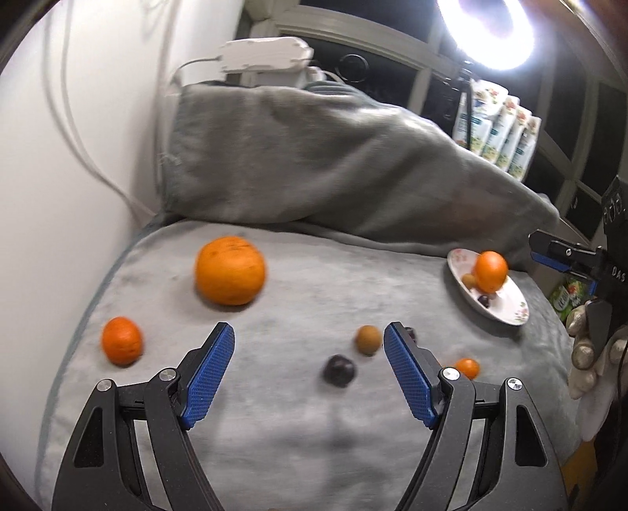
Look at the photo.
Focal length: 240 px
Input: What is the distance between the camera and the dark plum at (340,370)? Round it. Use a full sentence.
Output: The dark plum at (340,370) is at a depth of 0.18 m.
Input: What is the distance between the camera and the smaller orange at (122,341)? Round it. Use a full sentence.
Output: The smaller orange at (122,341) is at a depth of 0.14 m.
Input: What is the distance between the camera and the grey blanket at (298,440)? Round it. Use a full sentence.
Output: The grey blanket at (298,440) is at a depth of 0.14 m.
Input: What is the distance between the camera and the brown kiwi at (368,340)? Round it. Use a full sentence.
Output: The brown kiwi at (368,340) is at a depth of 0.21 m.
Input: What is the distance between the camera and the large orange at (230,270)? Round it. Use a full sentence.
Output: The large orange at (230,270) is at a depth of 0.20 m.
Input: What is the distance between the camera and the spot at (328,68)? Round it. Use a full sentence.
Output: The spot at (328,68) is at a depth of 1.20 m.
